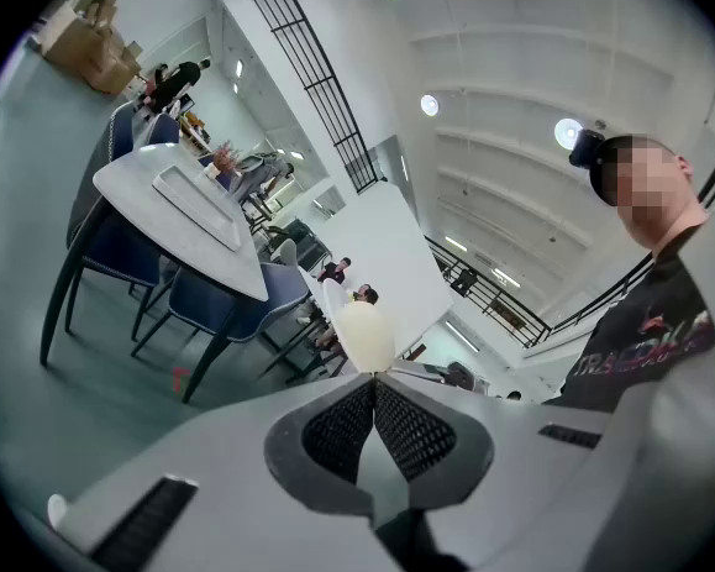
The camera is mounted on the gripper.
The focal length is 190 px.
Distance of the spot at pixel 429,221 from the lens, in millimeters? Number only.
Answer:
7495
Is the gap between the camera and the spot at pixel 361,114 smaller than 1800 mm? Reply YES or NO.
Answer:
NO
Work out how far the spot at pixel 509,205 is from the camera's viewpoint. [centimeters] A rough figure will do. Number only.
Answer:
442
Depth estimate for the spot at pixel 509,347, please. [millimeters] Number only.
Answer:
3390
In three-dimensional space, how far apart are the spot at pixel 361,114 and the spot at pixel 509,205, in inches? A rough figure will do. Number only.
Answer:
198
